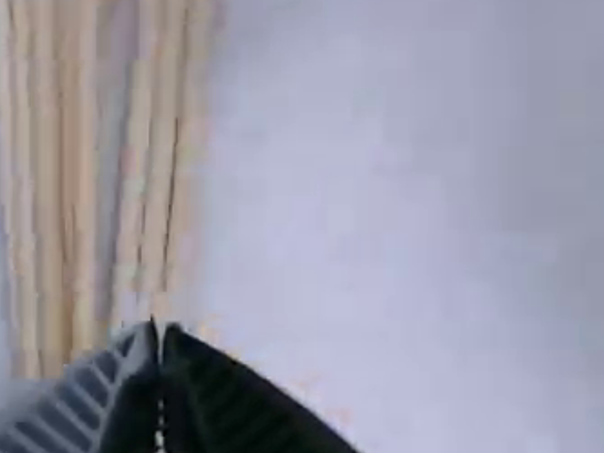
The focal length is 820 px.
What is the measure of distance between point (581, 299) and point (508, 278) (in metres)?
0.015

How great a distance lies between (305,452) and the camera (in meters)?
0.103

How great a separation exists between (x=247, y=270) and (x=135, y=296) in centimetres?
2.9

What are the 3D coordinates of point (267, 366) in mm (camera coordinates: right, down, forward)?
(-8, 33, 196)

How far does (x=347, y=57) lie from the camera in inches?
7.42

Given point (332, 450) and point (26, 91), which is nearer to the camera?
point (332, 450)

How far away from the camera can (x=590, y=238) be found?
0.185 m

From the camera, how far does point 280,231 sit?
19.3cm

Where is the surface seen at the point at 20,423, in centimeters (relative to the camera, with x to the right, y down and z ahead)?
(-3.6, 2.5, 10.2)

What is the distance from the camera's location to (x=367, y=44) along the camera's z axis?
18.8cm

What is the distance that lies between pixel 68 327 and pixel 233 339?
4.2 centimetres

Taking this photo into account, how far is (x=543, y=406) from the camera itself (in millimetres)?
189

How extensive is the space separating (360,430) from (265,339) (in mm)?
30

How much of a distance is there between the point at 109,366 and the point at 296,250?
83mm

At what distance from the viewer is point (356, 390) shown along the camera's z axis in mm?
194

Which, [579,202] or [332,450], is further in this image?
[579,202]

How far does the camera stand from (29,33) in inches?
7.66

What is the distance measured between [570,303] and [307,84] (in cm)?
7.5

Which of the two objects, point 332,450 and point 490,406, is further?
point 490,406

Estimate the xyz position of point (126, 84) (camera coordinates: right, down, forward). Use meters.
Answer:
(-0.042, -0.034, 0.194)

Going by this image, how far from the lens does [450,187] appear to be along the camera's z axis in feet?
0.617
